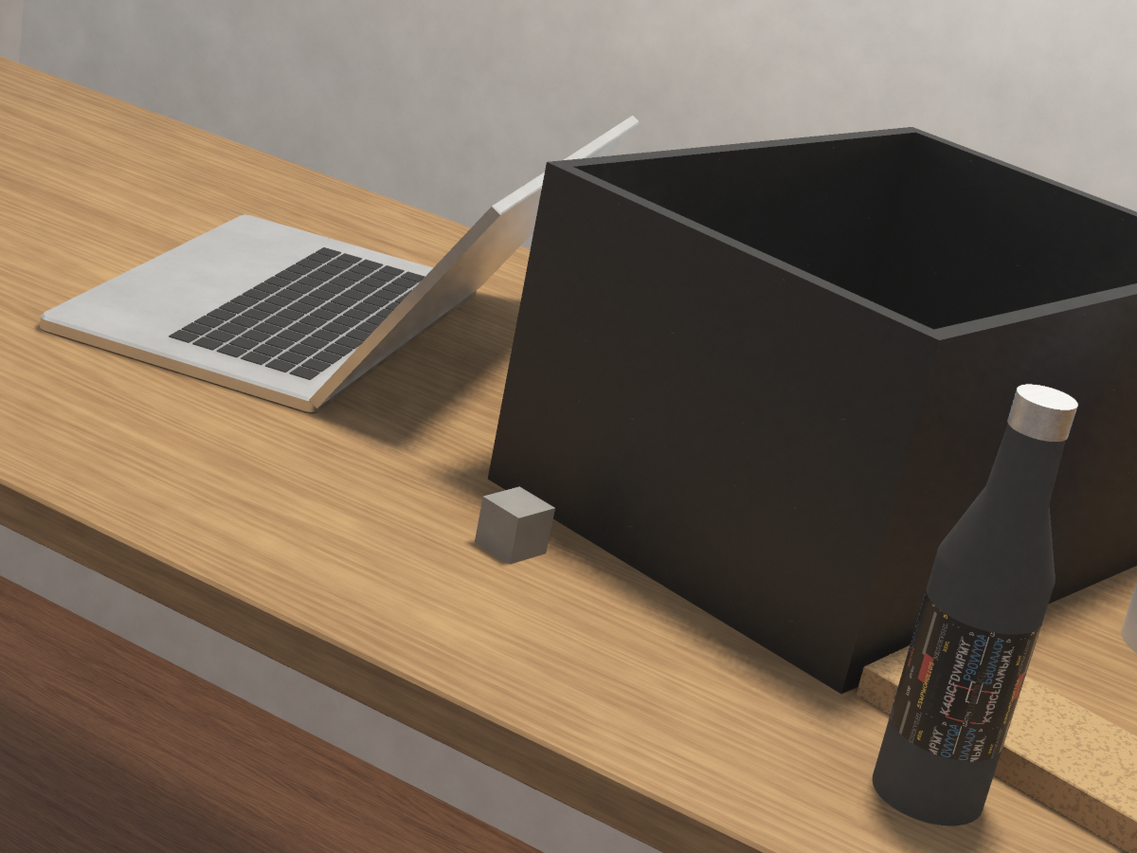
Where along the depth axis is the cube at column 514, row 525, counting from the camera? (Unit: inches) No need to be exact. approximately 47 inches
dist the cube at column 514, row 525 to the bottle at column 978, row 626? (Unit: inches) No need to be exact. approximately 13 inches
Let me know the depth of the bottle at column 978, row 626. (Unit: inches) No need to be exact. approximately 38 inches
